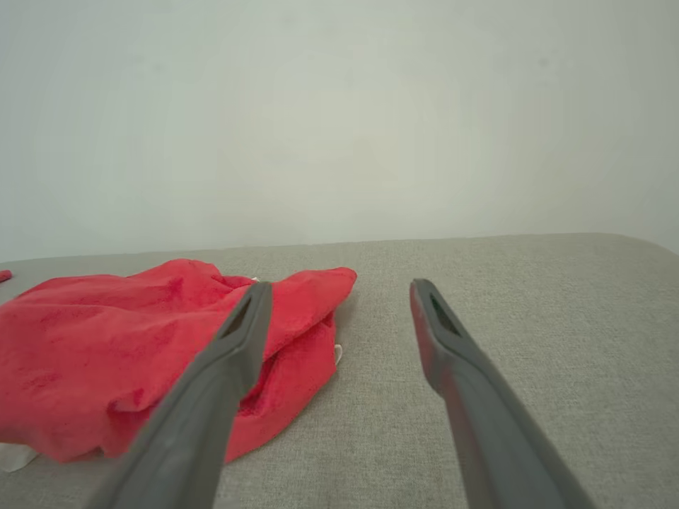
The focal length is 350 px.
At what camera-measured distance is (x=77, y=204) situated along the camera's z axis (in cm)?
67.8

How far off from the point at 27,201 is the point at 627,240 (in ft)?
3.327

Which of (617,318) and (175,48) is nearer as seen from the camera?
(617,318)

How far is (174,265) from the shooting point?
33.3 centimetres

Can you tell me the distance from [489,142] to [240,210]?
1.416 feet

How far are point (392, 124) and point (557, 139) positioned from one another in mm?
252

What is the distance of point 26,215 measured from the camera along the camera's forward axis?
2.299 feet

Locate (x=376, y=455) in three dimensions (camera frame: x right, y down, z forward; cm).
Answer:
(2.2, 11.9, 19.4)

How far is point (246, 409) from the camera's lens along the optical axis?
0.204m

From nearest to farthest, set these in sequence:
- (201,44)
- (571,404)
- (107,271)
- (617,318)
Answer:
(571,404)
(617,318)
(107,271)
(201,44)

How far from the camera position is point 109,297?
0.872 ft

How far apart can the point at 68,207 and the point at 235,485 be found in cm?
70.9

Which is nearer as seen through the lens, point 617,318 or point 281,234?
point 617,318

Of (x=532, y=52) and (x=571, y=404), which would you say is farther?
(x=532, y=52)

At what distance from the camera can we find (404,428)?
20.6 centimetres

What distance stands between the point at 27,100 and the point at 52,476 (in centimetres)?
66.8

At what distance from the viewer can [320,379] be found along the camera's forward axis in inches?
8.91

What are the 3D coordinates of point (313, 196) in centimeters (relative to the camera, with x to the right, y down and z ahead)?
(-4.4, -10.0, 61.1)

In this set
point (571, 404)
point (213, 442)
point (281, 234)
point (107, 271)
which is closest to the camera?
point (213, 442)

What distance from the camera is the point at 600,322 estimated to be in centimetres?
26.9

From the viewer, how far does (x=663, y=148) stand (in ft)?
1.633

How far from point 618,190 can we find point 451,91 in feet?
1.027

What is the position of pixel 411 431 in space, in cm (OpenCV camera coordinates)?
(4.4, 10.9, 20.3)
